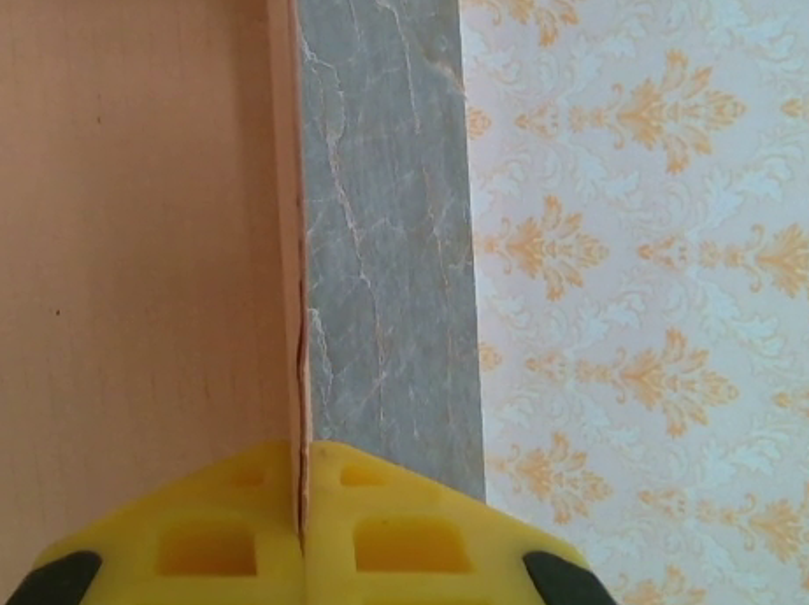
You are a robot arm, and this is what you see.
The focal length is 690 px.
Q1. how much further forward from the jaw tips to the box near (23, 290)
Measure in centimeters. A rough figure will do. Answer in a sentence.
A1. Only counting the approach direction, the box is forward of the fingertip plane by 3 cm.

Q2. From the jaws, how far left or right is the box (centimeters)? A rough figure will do. Answer in a sentence.
A2. With respect to the gripper tips, the lateral displacement of the box is 5 cm left.

Q3. In the wrist image, what vertical offset does the box have from the end effector's pointing axis (centimeters)? A rough figure will do. Answer in a sentence.
A3. Seen from the wrist camera, the box sits off the gripper axis vertically, at 1 cm up.

